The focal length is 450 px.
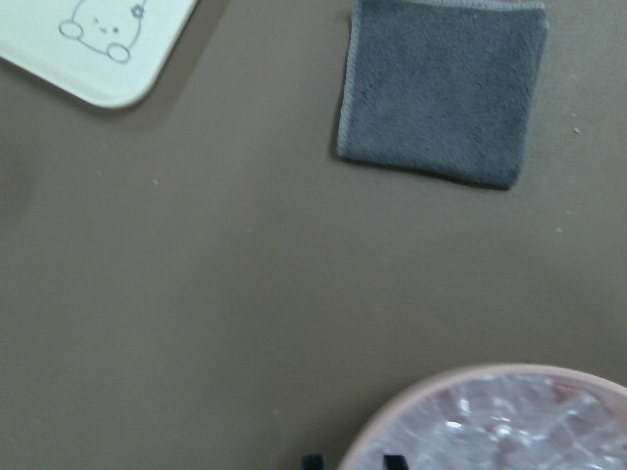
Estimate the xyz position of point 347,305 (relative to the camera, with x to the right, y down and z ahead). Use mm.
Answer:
(22, 49, 308)

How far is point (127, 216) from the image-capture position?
0.32 meters

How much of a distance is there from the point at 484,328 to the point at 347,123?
16.5cm

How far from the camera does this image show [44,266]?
1.059ft

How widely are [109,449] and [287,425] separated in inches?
4.93

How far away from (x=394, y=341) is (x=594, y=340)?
130mm

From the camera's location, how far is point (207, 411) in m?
0.31

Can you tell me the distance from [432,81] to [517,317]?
0.17 m

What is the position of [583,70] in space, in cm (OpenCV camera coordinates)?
(18.3, -11.1, 30.7)

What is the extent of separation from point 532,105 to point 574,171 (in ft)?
0.17

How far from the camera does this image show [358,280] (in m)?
0.31

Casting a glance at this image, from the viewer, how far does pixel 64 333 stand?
1.046 feet

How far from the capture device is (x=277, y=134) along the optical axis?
31.8 cm

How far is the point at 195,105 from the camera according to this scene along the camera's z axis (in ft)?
1.06

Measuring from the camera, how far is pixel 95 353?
317 millimetres

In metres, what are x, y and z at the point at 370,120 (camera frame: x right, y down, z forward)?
(0.038, -0.076, 0.307)

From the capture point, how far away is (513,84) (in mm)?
300

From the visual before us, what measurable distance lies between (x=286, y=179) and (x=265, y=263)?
60mm
